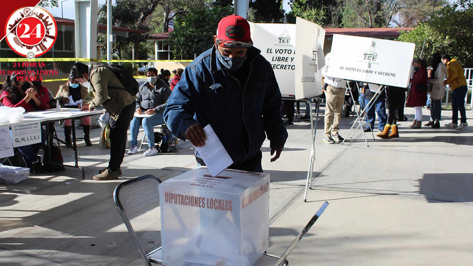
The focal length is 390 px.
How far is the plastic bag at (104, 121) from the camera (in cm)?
818.8
